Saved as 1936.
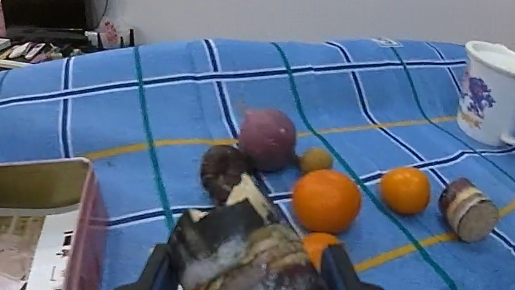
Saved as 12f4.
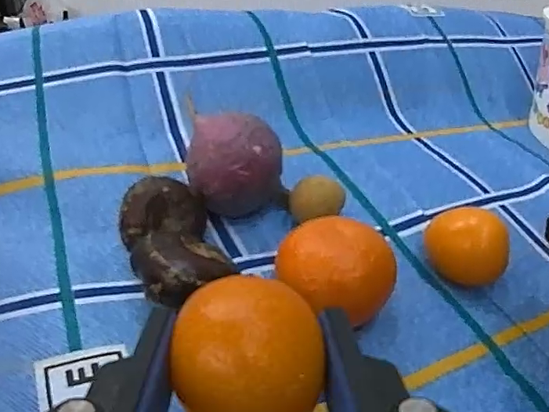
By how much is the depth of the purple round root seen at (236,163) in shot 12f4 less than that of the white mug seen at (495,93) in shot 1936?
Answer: 4.5in.
